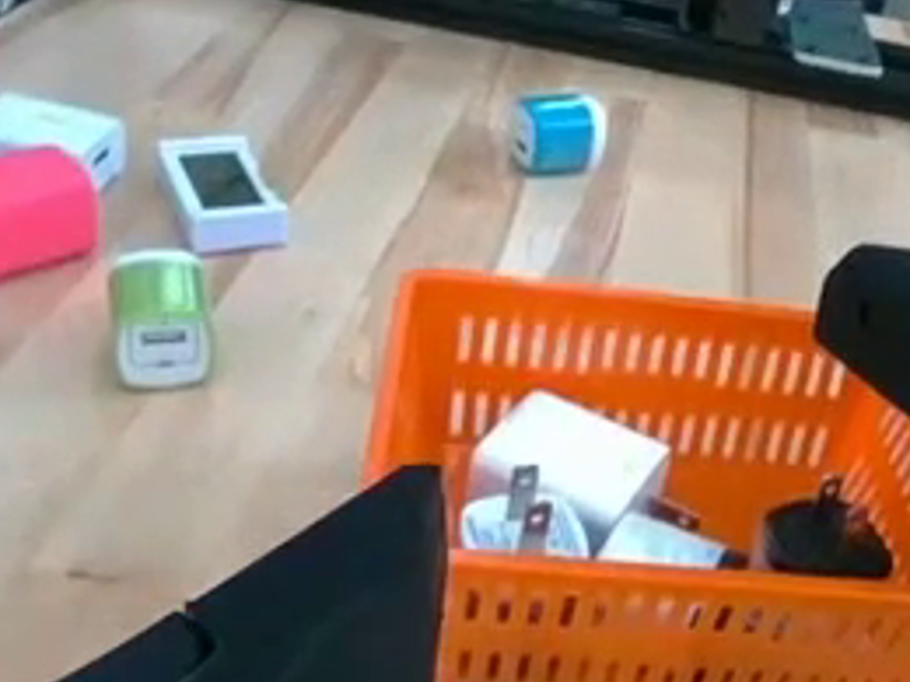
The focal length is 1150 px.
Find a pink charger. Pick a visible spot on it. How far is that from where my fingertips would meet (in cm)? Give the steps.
Where the fingertips would meet: at (728, 521), depth ≈ 10.9 cm
Pink charger: at (19, 201), depth ≈ 37.4 cm
Forward = object depth - fingertip depth = 37.4 - 10.9 = 26.5 cm
Right of the fingertips ≈ -20.7 cm
Down from the fingertips ≈ -6.0 cm
Distance = sqrt(forward^2 + right^2 + down^2) = sqrt(26.5^2 + (-20.7)^2 + (-6.0)^2) = 34.2 cm
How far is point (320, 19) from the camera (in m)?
0.62
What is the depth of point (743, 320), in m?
0.34
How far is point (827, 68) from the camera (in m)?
0.63
